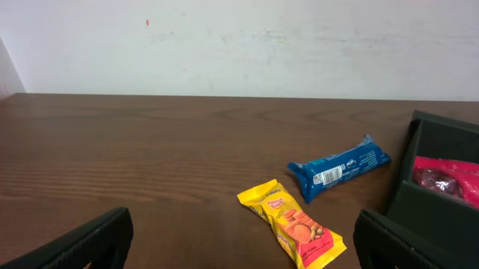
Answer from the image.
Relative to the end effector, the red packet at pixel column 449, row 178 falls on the right.
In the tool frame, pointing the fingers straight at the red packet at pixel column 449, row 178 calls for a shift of 0.255 m right and 0.104 m down.
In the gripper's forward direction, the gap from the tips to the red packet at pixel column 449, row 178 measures 0.171 m.
